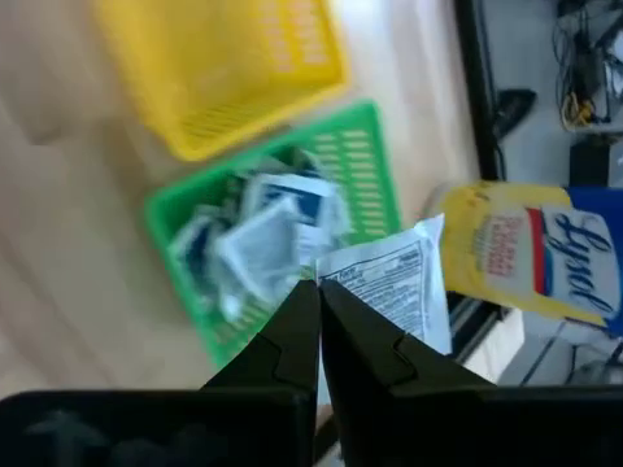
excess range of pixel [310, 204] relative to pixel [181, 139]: 2.8 inches
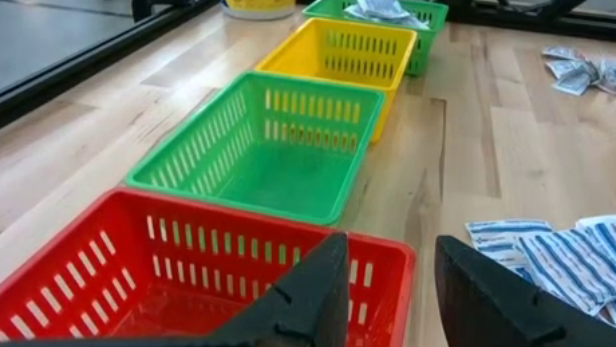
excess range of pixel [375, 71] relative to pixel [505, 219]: 6.6 inches
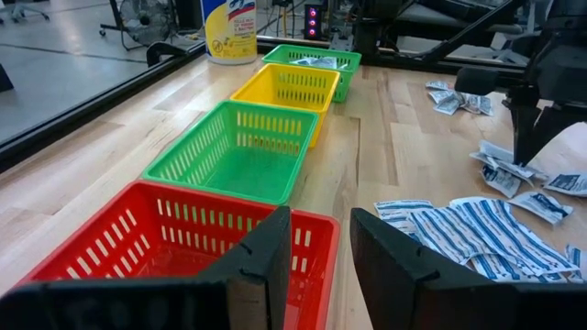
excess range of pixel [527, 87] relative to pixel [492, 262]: 2.9 inches
